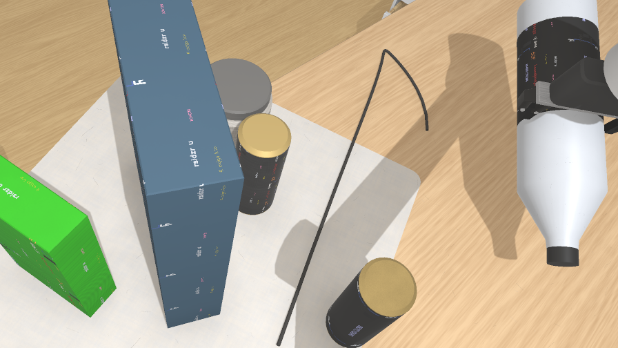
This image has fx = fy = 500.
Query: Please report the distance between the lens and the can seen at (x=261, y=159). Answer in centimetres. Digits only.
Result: 47.9
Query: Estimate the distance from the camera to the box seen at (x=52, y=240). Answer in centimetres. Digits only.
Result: 35.2
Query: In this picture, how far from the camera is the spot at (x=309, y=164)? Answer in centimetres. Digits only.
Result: 63.8
